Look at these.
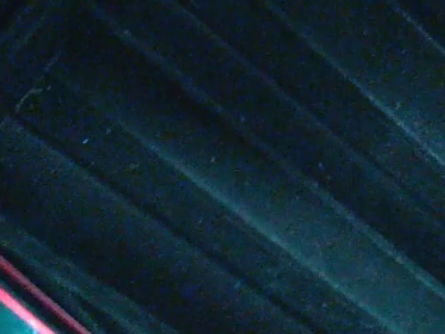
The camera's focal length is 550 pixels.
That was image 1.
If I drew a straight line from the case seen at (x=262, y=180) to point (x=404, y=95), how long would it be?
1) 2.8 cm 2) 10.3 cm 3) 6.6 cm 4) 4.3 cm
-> 4
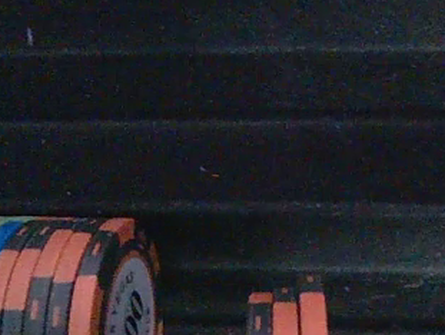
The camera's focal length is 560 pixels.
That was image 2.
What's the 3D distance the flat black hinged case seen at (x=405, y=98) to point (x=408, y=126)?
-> 0.6 cm
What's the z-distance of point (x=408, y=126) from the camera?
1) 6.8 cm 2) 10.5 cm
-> 2
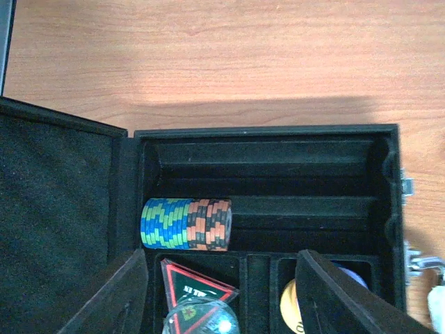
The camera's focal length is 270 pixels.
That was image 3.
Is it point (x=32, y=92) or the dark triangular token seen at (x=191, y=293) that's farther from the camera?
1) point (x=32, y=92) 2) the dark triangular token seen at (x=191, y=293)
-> 1
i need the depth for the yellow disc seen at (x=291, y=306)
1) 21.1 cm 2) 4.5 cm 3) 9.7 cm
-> 1
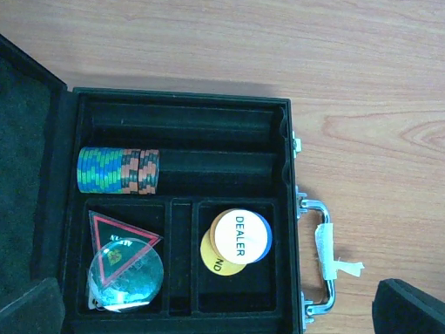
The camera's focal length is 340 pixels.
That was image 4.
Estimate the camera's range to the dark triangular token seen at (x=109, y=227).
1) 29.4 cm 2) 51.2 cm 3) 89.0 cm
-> 1
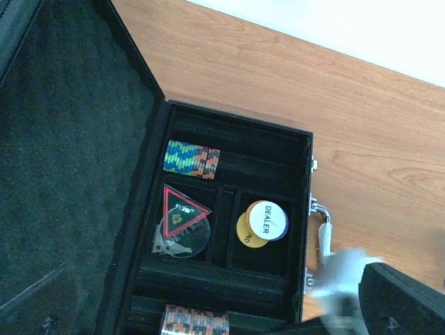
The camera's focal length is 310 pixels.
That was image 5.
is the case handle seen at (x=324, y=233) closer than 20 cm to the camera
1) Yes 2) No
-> 2
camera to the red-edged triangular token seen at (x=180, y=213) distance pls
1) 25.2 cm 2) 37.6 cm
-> 2
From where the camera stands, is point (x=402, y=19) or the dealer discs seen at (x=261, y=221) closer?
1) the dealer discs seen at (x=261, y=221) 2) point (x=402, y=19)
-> 1
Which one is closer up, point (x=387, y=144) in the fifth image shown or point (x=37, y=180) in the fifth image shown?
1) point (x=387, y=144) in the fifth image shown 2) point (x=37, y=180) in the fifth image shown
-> 2
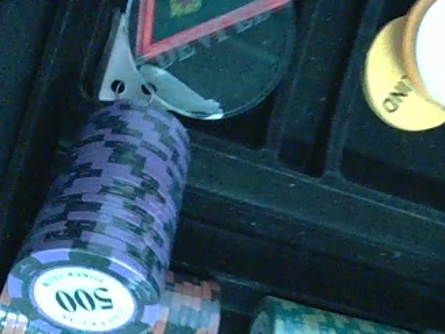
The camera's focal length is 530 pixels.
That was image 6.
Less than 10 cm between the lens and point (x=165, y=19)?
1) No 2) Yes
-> 1
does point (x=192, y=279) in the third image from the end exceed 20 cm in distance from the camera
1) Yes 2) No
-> 1
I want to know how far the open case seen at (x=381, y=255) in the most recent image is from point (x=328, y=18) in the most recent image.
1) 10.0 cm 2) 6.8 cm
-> 1
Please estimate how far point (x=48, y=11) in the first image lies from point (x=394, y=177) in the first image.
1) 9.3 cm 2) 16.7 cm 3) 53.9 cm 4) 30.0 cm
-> 1
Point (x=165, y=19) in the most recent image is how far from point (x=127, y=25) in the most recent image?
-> 1.4 cm
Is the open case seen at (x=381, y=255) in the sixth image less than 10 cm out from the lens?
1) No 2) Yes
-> 1
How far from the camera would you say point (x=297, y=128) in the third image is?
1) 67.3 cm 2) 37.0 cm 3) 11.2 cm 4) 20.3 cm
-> 4
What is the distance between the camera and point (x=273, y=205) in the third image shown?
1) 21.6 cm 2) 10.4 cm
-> 1
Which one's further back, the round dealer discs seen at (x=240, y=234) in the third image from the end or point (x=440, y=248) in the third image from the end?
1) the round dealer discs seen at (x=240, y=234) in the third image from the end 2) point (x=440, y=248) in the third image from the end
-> 2
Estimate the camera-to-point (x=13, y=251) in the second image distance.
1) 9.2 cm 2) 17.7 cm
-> 1
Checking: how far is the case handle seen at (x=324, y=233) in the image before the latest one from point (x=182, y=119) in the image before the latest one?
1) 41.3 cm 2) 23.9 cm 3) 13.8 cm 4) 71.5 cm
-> 2
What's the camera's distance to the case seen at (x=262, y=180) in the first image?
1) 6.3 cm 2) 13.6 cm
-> 2
